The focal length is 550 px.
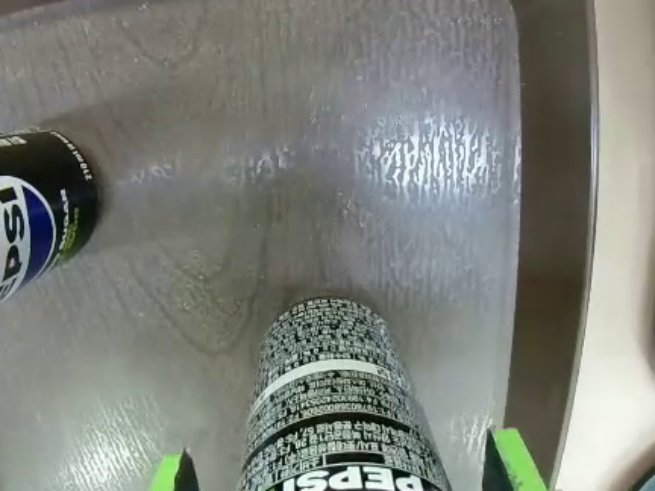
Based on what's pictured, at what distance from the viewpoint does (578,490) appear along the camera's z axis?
0.26 meters

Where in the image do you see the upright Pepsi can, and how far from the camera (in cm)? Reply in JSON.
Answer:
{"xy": [334, 438], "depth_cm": 11.0}

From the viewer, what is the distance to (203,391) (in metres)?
0.21

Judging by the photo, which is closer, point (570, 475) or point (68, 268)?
point (68, 268)

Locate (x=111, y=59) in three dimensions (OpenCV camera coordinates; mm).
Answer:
(-72, -65, 171)

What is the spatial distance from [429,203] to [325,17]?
77 millimetres

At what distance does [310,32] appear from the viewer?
17.7 cm

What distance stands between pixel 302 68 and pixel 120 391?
0.468 feet

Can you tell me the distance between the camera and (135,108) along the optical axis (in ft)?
0.58

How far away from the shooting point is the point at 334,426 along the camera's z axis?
0.379 ft

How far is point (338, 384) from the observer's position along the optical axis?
0.14 meters

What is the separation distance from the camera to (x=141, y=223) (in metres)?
0.19

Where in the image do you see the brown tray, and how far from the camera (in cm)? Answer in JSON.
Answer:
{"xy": [311, 103], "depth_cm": 18.4}

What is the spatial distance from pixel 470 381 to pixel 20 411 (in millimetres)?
195

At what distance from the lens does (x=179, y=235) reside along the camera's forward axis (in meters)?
0.19

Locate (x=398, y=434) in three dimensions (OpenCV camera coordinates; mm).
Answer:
(16, 42, 117)

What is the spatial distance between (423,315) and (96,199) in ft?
0.43
